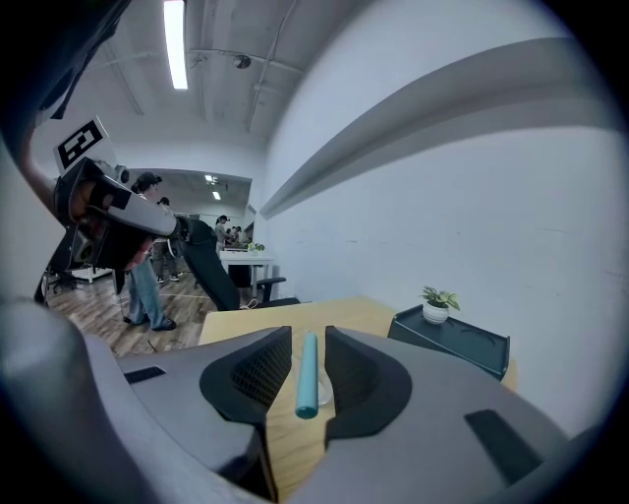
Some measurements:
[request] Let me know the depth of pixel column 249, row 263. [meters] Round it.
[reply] Roughly 1.54 m from the viewpoint.
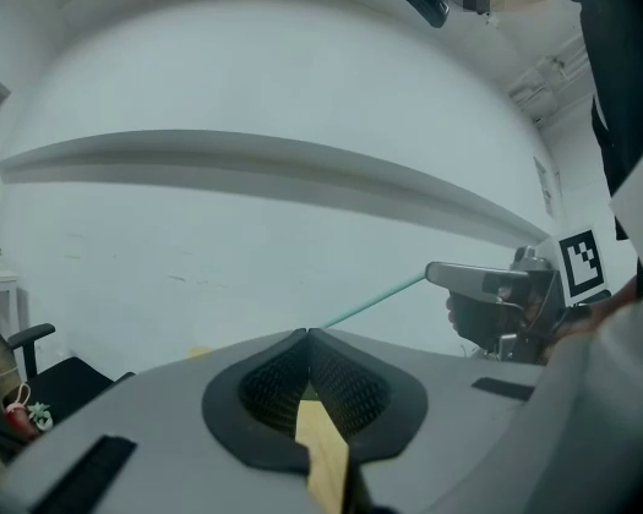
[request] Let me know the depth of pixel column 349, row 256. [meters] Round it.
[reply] Roughly 0.73 m from the viewpoint.
